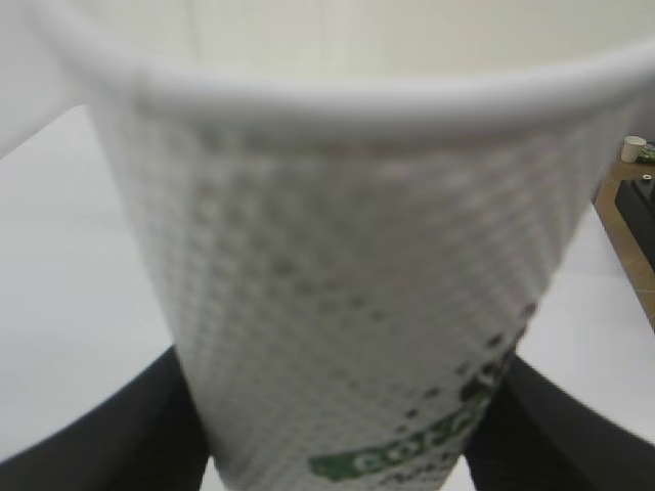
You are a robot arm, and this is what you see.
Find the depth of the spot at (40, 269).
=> 383 mm.
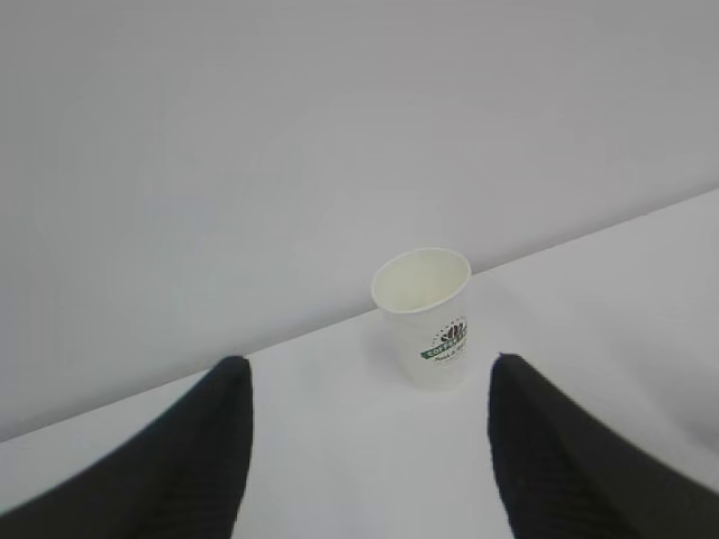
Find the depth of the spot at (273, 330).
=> 642 mm.
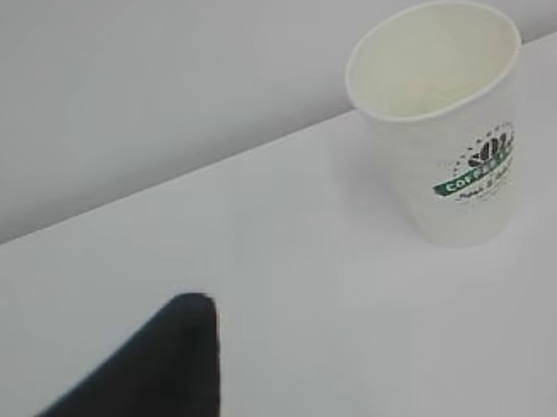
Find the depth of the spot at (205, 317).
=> 114 mm.
